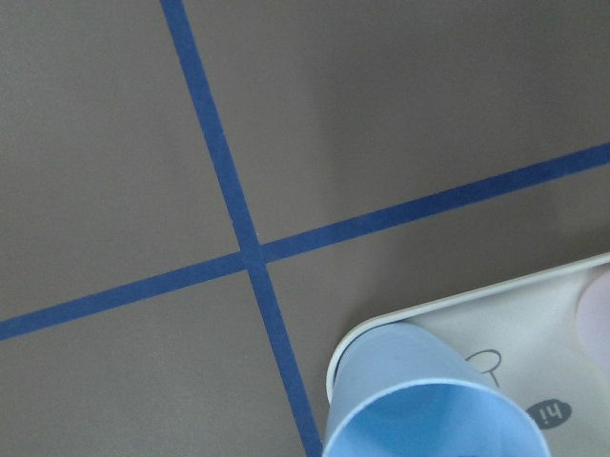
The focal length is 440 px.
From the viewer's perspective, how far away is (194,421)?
0.237 meters

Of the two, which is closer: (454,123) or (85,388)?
(454,123)

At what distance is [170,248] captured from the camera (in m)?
0.226

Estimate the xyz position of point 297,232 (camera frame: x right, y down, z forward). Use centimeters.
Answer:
(-0.4, 0.1, 22.3)

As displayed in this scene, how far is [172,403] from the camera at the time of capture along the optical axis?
0.236 metres

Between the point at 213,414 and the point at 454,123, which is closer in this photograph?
the point at 454,123

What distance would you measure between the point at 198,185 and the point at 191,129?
2.7 centimetres

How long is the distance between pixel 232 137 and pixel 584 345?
203mm

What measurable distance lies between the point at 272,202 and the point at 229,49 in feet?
0.250

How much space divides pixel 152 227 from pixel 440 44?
166 millimetres

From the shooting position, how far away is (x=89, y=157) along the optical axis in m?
0.220

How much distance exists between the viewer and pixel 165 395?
0.236m

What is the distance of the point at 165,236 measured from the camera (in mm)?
225

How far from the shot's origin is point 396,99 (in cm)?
21.4

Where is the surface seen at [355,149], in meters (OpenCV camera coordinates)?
(0.025, -0.040, 0.217)

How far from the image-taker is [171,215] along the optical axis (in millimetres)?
223

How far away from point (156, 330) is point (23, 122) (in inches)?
4.87

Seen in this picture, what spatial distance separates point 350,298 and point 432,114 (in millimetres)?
99

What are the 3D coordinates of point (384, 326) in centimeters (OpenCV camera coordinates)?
(3.9, 4.7, 21.7)

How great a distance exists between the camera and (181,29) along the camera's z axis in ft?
0.694
